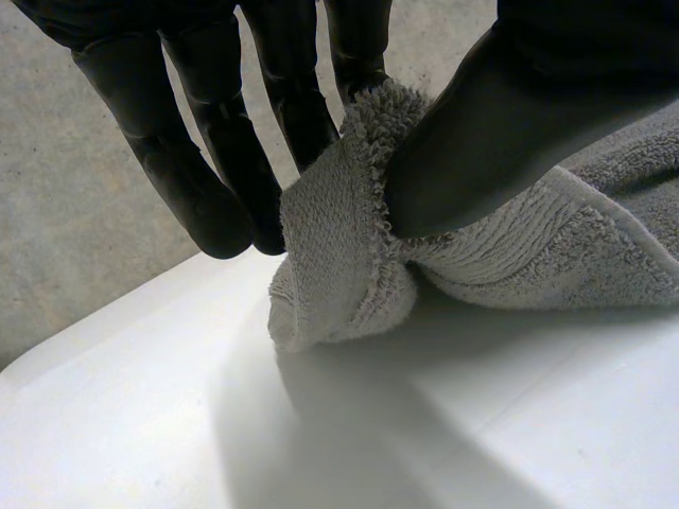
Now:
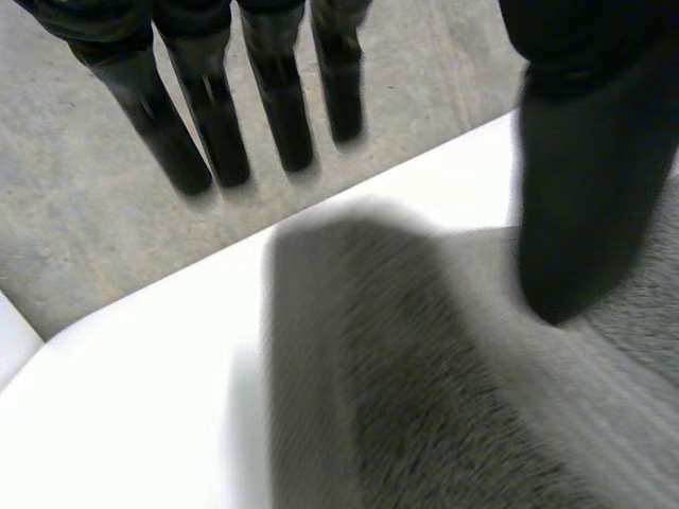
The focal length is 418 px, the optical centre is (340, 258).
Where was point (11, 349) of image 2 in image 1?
out of view
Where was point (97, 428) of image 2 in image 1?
[76, 400]
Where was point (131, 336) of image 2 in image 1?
[86, 348]
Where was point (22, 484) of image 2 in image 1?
[27, 440]
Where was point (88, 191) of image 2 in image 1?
[34, 240]
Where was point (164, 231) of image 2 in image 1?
[103, 268]
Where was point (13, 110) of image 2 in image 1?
out of view
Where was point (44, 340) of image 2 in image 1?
out of view
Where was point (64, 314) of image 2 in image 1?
[15, 346]
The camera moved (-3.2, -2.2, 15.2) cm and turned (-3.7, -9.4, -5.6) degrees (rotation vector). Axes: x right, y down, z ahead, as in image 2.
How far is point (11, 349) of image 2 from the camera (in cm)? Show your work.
Match in image 1: out of view, so can't triangulate
Depth ≈ 40.9 cm
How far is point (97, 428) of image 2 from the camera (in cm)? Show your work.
Match in image 1: (76, 400)
Lens distortion: small
With the camera's turn undone = (76, 400) rotated by (3.7, 9.4, 5.6) degrees = (157, 340)
Shift in y = 340 - 428 = -88 px
Pixels from centre = 340 - 258 = 82 px
Depth = (focal length · move down - pixels from centre · move ahead) / shift = (418 · (-2.2) - 82 · 15.2) / (-88) = (-919.6 - 1246.4) / (-88) = -2166 / (-88) = 24.6 cm
